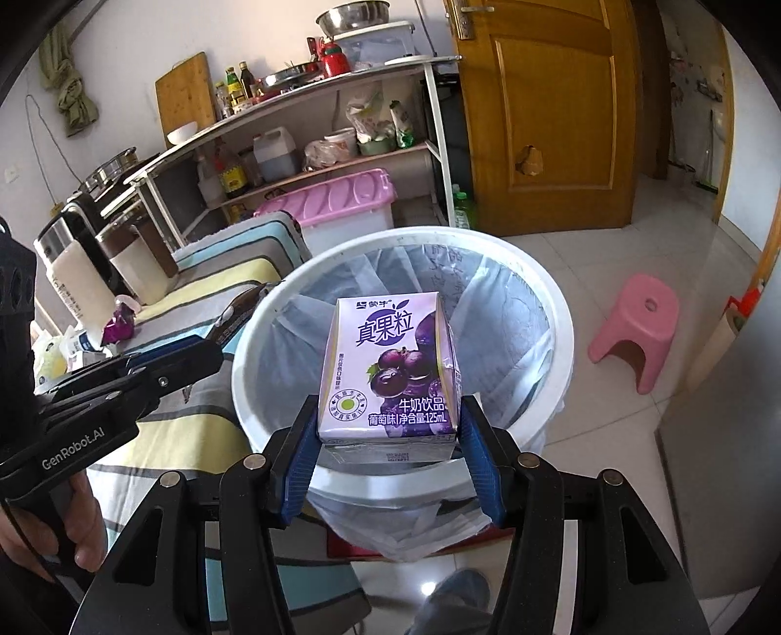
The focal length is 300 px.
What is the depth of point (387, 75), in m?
0.675
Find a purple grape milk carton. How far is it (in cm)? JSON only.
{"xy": [391, 378], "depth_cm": 11.3}
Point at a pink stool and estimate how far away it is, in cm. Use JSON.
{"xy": [644, 316], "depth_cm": 53.5}
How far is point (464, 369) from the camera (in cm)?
31.6
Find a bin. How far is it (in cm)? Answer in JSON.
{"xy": [508, 314], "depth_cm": 24.8}
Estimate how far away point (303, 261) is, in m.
0.449
